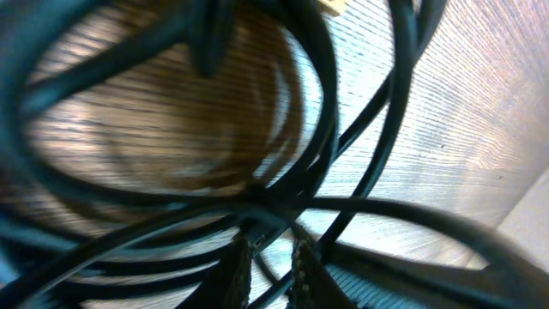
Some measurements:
In this image, the depth of pixel (455, 167) is roughly 0.276 meters.
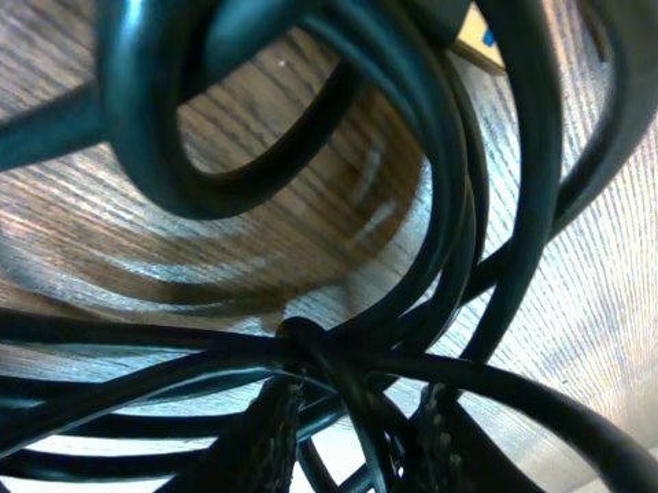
In this image, the depth of pixel (65, 52) is roughly 0.064 meters.
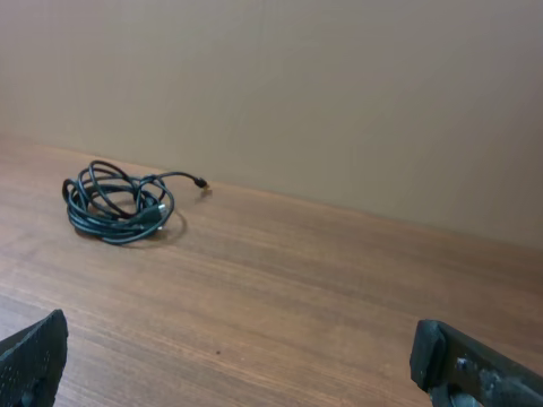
In this image, the depth of pixel (28, 175) is roughly 0.597 meters.
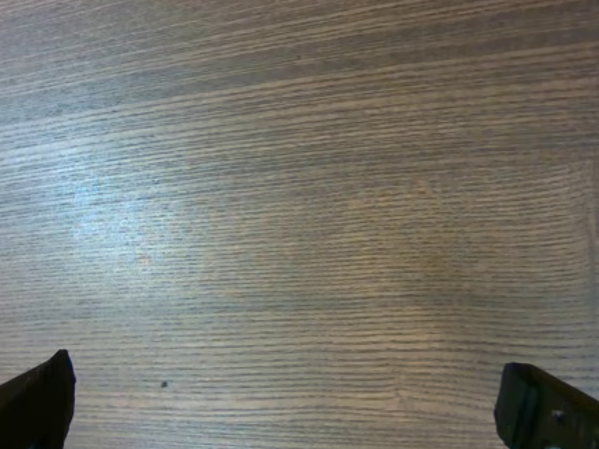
In this image, the depth of pixel (233, 172) is roughly 0.201 meters.
